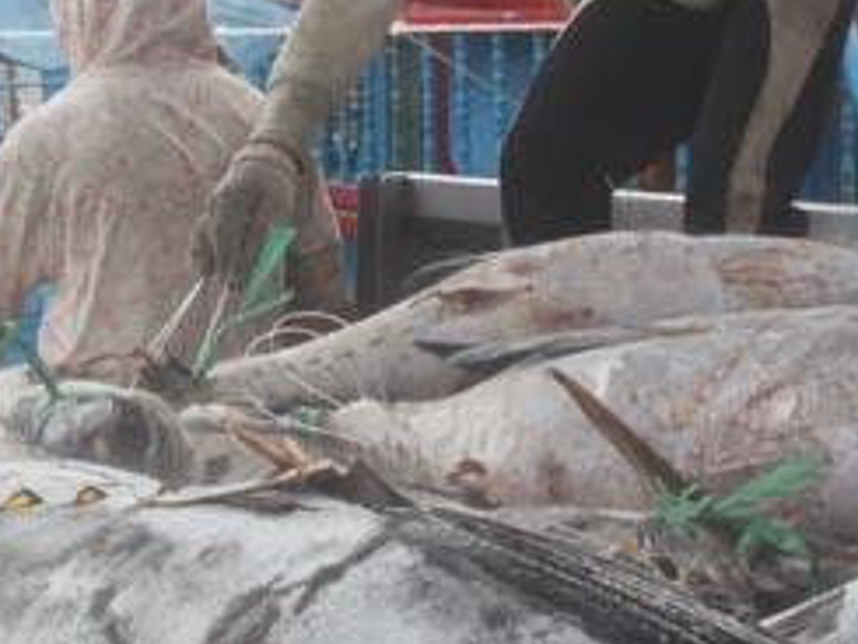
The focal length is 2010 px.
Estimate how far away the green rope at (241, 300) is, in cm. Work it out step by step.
Edge pixels: (293, 227), (170, 362)
Real size ≈ 23.8 cm
Size in pixels = √((293 - 170)² + (362 - 227)²) = 183 px
Distance = focal length · real size / size in pixels = 2010 · 23.8 / 183 = 261.4 cm
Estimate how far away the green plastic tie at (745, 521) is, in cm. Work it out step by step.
Edge pixels: (655, 502), (802, 502)
Real size ≈ 13.9 cm
Size in pixels = 802 - 655 = 147 px
Distance = focal length · real size / size in pixels = 2010 · 13.9 / 147 = 190.1 cm
